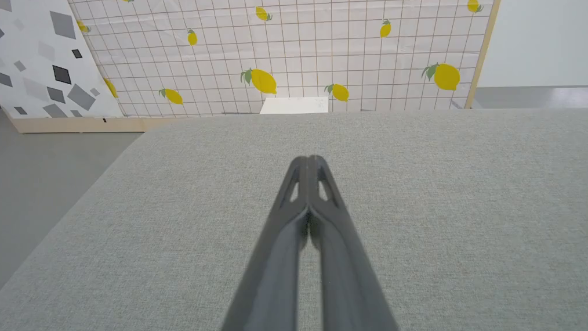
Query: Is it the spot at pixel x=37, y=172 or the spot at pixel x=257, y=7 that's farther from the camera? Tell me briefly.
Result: My answer is the spot at pixel x=37, y=172.
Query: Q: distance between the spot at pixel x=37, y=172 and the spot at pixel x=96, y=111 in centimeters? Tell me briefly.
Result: Around 30.2 centimeters, point to point.
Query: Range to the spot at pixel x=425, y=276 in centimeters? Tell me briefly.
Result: That's 22.6 centimeters.
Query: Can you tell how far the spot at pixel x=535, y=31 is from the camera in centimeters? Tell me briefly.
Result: It's roughly 88.8 centimeters from the lens.
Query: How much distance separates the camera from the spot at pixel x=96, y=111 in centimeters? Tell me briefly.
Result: Around 109.4 centimeters.
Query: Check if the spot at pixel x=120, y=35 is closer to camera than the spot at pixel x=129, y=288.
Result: no
